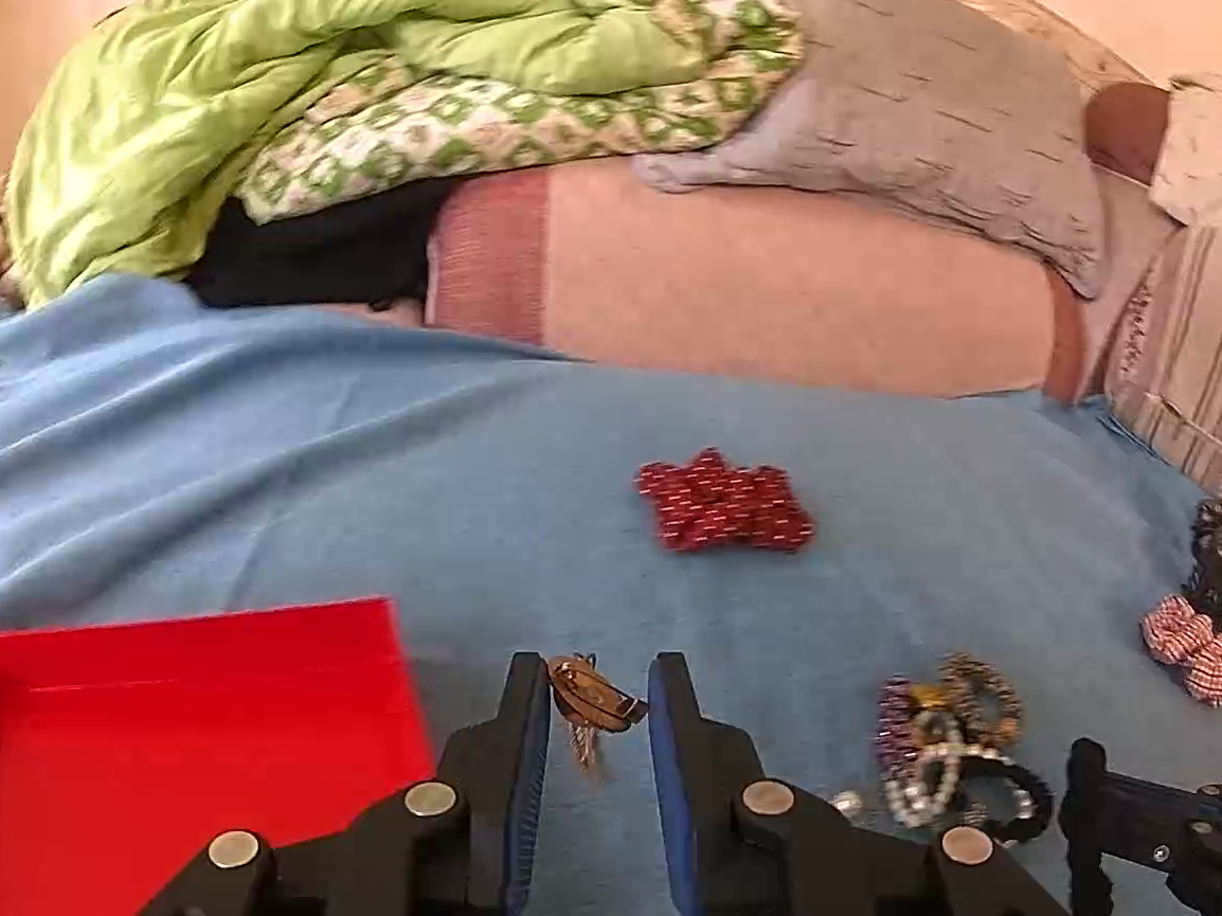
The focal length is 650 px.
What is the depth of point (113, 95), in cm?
39.3
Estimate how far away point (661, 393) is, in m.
0.528
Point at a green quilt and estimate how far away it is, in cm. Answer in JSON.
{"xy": [353, 64], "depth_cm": 49.7}
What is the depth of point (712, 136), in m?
0.539
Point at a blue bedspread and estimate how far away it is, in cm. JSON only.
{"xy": [183, 455], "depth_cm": 34.7}
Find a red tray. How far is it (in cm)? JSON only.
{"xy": [109, 752], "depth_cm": 18.7}
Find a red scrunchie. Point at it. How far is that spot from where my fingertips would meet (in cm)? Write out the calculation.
Where the fingertips would meet: pixel (599, 674), depth ≈ 13.1 cm
Red scrunchie: pixel (725, 503), depth ≈ 35.4 cm
Ahead = object depth - fingertip depth = 35.4 - 13.1 = 22.3 cm
Right of the fingertips ≈ 6.9 cm
Down from the fingertips ≈ -3.5 cm
Total distance = sqrt(ahead^2 + right^2 + down^2) = sqrt(22.3^2 + 6.9^2 + (-3.5)^2) = 23.6 cm
